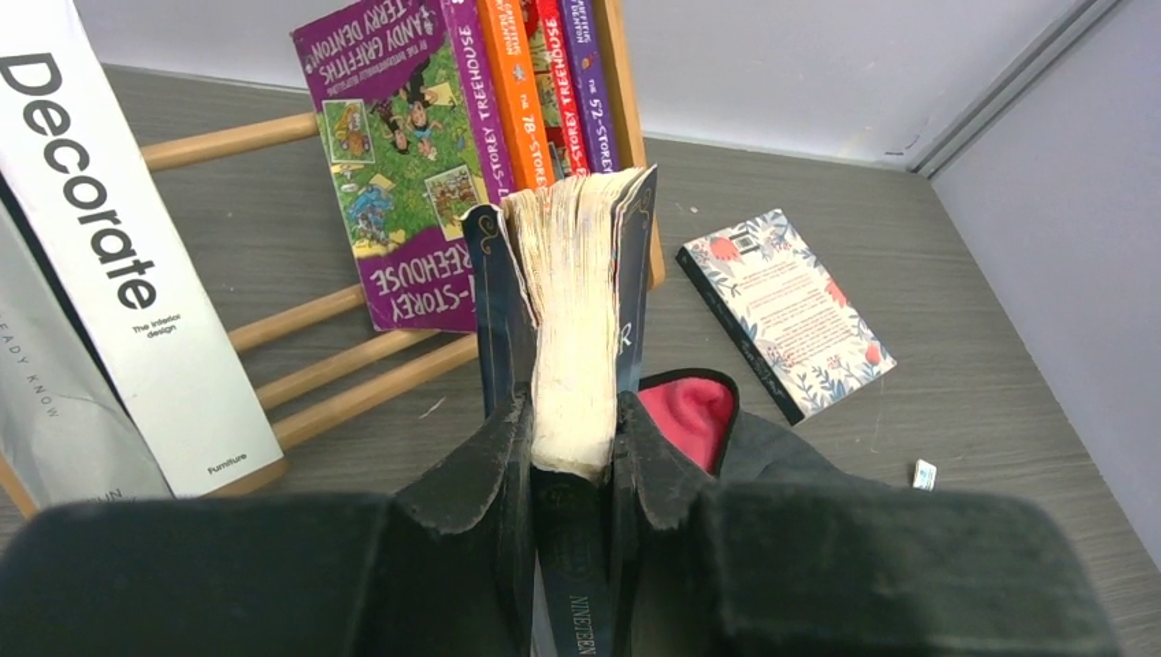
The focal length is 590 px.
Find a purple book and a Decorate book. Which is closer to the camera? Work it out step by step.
Purple book: at (393, 58), depth ≈ 32.4 cm
Decorate book: at (816, 355), depth ≈ 54.1 cm
Comparison: 32.4 < 54.1
Closer to the camera: purple book
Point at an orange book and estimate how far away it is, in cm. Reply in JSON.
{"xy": [509, 55], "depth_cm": 31.8}
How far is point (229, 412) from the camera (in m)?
0.24
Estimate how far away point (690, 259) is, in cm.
57.0
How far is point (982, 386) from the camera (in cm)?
62.2
